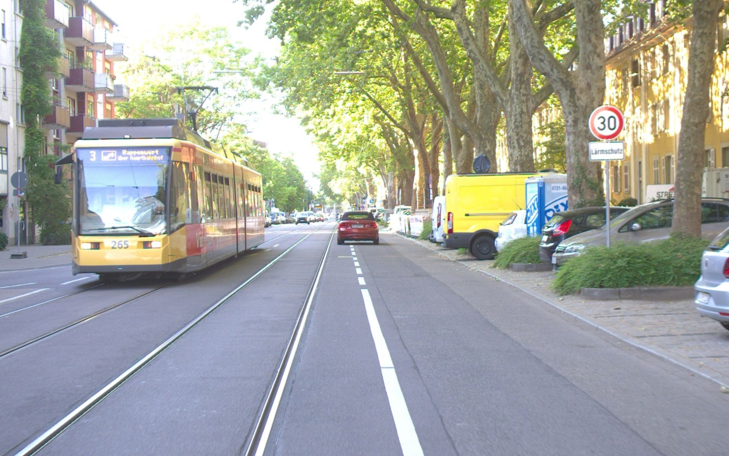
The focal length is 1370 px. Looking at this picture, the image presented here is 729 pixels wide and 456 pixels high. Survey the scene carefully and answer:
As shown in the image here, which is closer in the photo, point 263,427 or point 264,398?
point 263,427

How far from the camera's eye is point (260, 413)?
33.2 feet

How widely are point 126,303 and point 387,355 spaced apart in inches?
370

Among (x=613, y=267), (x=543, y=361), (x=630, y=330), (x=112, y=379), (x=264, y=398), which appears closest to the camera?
(x=264, y=398)

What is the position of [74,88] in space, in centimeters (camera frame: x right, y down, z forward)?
(-1682, -799, 7935)

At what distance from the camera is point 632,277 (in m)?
22.1

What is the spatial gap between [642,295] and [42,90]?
168ft

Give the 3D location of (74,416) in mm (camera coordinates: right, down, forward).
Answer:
(-2145, 1388, 10150)

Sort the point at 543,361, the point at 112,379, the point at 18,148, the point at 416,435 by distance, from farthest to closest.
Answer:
the point at 18,148 > the point at 543,361 > the point at 112,379 > the point at 416,435

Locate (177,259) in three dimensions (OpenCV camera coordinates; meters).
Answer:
(-3.72, 0.63, 27.26)

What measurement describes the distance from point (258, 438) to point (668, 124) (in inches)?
2663

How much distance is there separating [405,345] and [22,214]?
52259mm

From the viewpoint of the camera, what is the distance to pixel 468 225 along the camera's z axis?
39795 mm

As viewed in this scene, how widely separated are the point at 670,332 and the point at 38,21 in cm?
5590

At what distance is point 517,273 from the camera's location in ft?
101

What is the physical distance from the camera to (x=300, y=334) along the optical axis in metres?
16.6

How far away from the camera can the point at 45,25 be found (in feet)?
223

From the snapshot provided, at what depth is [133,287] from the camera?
27.6m

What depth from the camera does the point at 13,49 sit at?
63.6 m

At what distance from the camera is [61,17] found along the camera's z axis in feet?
237

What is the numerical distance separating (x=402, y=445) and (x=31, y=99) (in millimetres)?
61249

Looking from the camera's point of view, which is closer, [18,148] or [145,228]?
[145,228]
